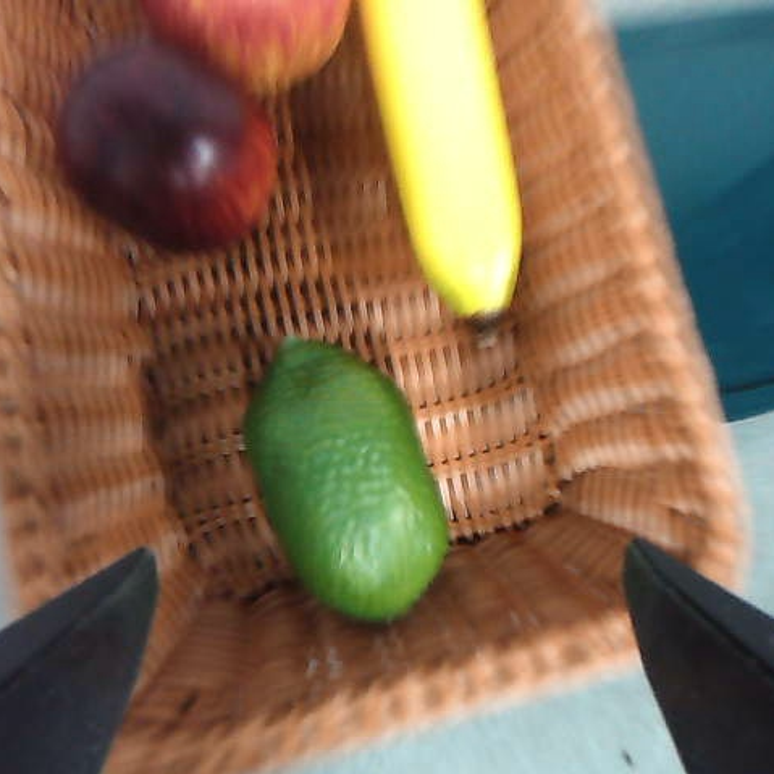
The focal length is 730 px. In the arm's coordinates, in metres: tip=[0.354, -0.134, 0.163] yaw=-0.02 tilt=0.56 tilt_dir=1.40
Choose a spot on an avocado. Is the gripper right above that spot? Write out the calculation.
Avocado: at (344, 477)
Spot straight below the gripper: (370, 553)
Offset right in the image: about -0.007 m
Offset up in the image: about 0.021 m
Image right, in the arm's axes = (cos(yaw), sin(yaw)) = (cos(-0.02), sin(-0.02)) = (1.000, -0.020)
Image up, in the arm's axes = (-sin(yaw), cos(yaw)) = (0.020, 1.000)
Move = offset right * image right + offset up * image up = -0.007 * (1.000, -0.020) + 0.021 * (0.020, 1.000) = (-0.007, 0.021) m
New position = tip + move = (0.354, -0.134) + (-0.007, 0.021) = (0.347, -0.113) m
Length of the move = sqrt((-0.007)^2 + 0.021^2) = 0.022 m
Lined up (within 0.02 m)? 0.022 >= 0.02, so no
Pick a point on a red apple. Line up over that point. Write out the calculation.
Red apple: at (252, 31)
Spot straight below the gripper: (370, 553)
Offset right in the image: about -0.036 m
Offset up in the image: about 0.150 m
Image right, in the arm's axes = (cos(yaw), sin(yaw)) = (cos(-0.02), sin(-0.02)) = (1.000, -0.020)
Image up, in the arm's axes = (-sin(yaw), cos(yaw)) = (0.020, 1.000)
Move = offset right * image right + offset up * image up = -0.036 * (1.000, -0.020) + 0.150 * (0.020, 1.000) = (-0.033, 0.151) m
New position = tip + move = (0.354, -0.134) + (-0.033, 0.151) = (0.321, 0.017) m
Length of the move = sqrt((-0.033)^2 + 0.151^2) = 0.155 m
Lined up before moving (within 0.02 m)? 0.155 >= 0.02, so no
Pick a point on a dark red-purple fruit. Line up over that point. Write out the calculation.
Dark red-purple fruit: at (167, 143)
Spot straight below the gripper: (370, 553)
Offset right in the image: about -0.057 m
Offset up in the image: about 0.112 m
Image right, in the arm's axes = (cos(yaw), sin(yaw)) = (cos(-0.02), sin(-0.02)) = (1.000, -0.020)
Image up, in the arm's axes = (-sin(yaw), cos(yaw)) = (0.020, 1.000)
Move = offset right * image right + offset up * image up = -0.057 * (1.000, -0.020) + 0.112 * (0.020, 1.000) = (-0.055, 0.113) m
New position = tip + move = (0.354, -0.134) + (-0.055, 0.113) = (0.299, -0.021) m
Length of the move = sqrt((-0.055)^2 + 0.113^2) = 0.126 m
Lined up before moving (within 0.02 m)? 0.126 >= 0.02, so no
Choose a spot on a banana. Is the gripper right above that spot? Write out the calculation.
Banana: at (443, 152)
Spot straight below the gripper: (370, 553)
Offset right in the image: about 0.023 m
Offset up in the image: about 0.126 m
Image right, in the arm's axes = (cos(yaw), sin(yaw)) = (cos(-0.02), sin(-0.02)) = (1.000, -0.020)
Image up, in the arm's axes = (-sin(yaw), cos(yaw)) = (0.020, 1.000)
Move = offset right * image right + offset up * image up = 0.023 * (1.000, -0.020) + 0.126 * (0.020, 1.000) = (0.026, 0.126) m
New position = tip + move = (0.354, -0.134) + (0.026, 0.126) = (0.380, -0.008) m
Length of the move = sqrt(0.026^2 + 0.126^2) = 0.129 m
Lined up (within 0.02 m)? 0.129 >= 0.02, so no
